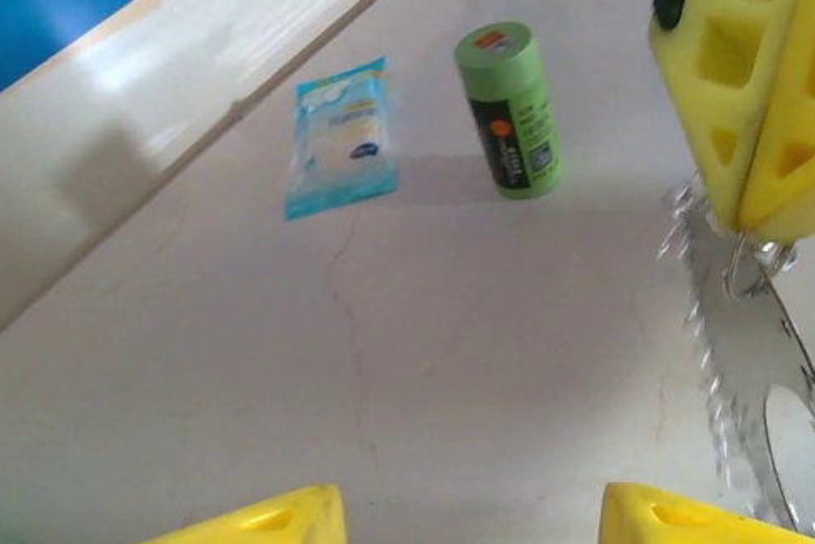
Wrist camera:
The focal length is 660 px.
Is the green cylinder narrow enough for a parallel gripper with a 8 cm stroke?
yes
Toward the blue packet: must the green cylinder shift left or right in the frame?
left
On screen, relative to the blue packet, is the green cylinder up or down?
up
